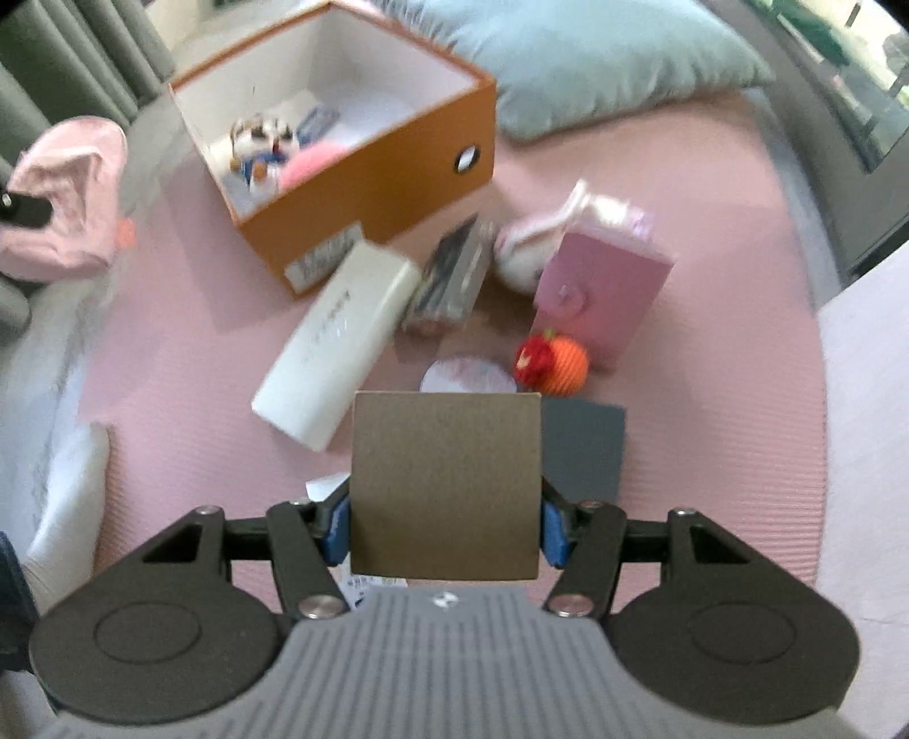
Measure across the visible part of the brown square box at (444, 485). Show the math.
Physical span ≈ 5.2 cm
Endpoints: (349, 485), (541, 487)
Span in the image = √((541 − 349)² + (487 − 485)²) = 192 px
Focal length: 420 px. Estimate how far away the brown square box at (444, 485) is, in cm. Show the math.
Depth = focal length × physical span / span in the image = 420 × 5.2 / 192 = 11.4 cm
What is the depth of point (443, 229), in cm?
34.2
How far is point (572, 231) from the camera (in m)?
0.230
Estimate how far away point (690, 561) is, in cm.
6.3
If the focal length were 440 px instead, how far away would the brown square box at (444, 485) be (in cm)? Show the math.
Depth = focal length × physical span / span in the image = 440 × 5.2 / 192 = 11.9 cm
